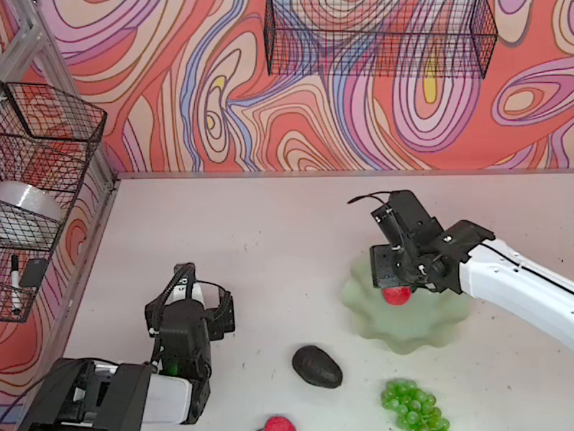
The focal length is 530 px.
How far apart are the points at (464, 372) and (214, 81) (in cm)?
75.4
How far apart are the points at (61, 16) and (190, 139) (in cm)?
34.6
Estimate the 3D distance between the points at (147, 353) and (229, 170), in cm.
59.3
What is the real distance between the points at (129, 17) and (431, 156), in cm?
70.8
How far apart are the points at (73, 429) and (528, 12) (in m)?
0.989
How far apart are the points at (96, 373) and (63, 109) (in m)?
0.514
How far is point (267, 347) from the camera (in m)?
0.953
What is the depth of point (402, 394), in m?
0.861
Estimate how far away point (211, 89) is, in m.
1.110
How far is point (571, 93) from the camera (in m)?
1.129
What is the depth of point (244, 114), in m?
1.157
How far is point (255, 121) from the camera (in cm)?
116.9
